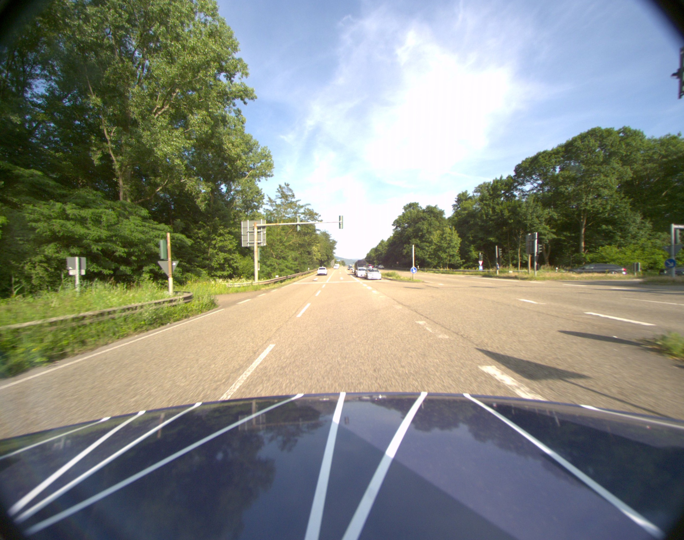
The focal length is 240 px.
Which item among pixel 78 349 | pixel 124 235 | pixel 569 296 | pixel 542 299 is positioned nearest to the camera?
pixel 78 349

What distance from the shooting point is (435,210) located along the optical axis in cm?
6196

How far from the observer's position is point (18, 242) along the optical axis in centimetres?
1563

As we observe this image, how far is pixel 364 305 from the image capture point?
10313 mm

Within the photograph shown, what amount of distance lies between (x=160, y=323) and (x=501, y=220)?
58.8 metres

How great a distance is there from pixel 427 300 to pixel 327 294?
677cm

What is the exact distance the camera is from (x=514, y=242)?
171 ft

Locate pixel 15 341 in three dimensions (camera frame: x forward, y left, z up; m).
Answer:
(4.30, 5.87, -1.22)

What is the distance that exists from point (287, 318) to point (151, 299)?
427cm

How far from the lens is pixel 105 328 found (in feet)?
18.8

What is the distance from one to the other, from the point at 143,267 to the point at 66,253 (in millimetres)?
8962

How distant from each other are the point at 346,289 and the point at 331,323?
987 centimetres

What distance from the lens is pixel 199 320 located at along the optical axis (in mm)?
8776

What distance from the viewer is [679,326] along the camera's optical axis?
5.78 meters

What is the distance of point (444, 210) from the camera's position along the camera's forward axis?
59.8 metres

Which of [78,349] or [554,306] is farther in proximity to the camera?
[554,306]

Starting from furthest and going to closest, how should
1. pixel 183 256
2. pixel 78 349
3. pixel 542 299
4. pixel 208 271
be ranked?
1. pixel 208 271
2. pixel 183 256
3. pixel 542 299
4. pixel 78 349

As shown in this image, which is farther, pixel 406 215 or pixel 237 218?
pixel 406 215

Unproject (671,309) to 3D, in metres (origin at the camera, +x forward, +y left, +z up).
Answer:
(7.39, -10.09, -1.15)

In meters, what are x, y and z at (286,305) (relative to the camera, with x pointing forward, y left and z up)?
(11.56, 2.73, -1.57)

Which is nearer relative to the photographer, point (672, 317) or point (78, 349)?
point (78, 349)

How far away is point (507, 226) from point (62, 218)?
60.6 meters

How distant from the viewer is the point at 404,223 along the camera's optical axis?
7075 centimetres
